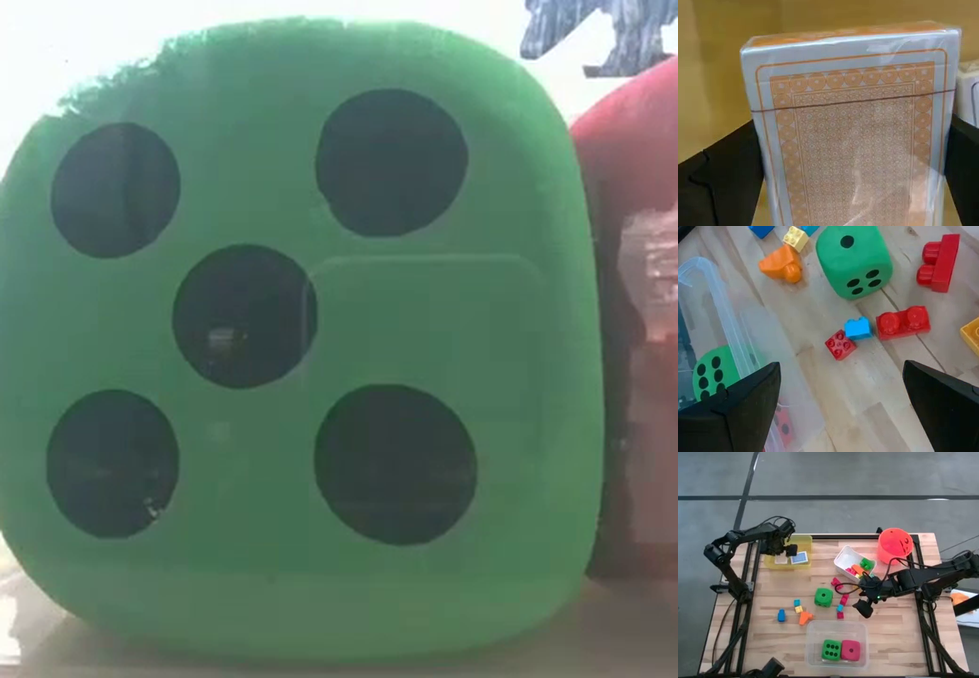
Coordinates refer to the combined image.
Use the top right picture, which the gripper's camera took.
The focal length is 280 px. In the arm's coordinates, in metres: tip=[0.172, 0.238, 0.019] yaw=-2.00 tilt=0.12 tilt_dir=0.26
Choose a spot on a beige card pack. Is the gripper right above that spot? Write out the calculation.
Beige card pack: pixel (856, 123)
Where the gripper would land: (849, 126)
Error right in the image ≈ 0.002 m
Error up in the image ≈ 0.011 m
Image right, in the arm's axes = (cos(yaw), sin(yaw)) = (cos(-2.00), sin(-2.00)) = (-0.416, -0.909)
Image up, in the arm's axes = (-sin(yaw), cos(yaw)) = (0.909, -0.416)
Move = error right × image right + error up × image up = 0.002 × (-0.416, -0.909) + 0.011 × (0.909, -0.416) = (0.009, -0.006) m
New position = tip + move = (0.172, 0.238) + (0.009, -0.006) = (0.181, 0.232) m
Length of the move = √(0.009² + (-0.006)²) = 0.011 m
Lined up (within 0.02 m)? 0.011 < 0.02, so yes
